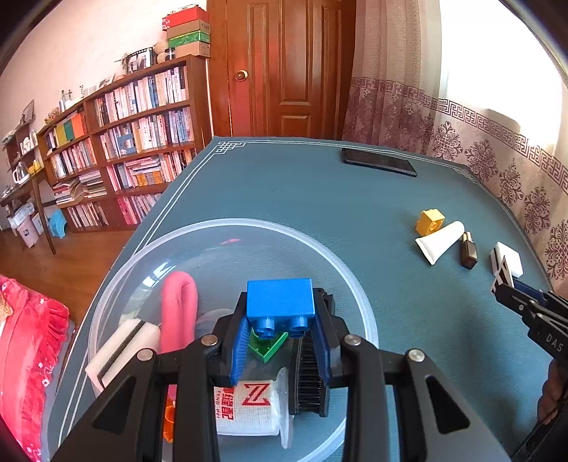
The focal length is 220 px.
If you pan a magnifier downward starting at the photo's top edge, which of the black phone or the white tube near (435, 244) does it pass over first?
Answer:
the black phone
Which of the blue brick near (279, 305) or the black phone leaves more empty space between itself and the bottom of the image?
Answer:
the black phone
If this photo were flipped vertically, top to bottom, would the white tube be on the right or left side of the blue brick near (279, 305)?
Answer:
right
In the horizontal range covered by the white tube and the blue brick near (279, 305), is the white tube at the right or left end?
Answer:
right
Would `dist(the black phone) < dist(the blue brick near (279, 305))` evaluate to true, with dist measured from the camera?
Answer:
no
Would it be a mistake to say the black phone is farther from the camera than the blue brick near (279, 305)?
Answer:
no
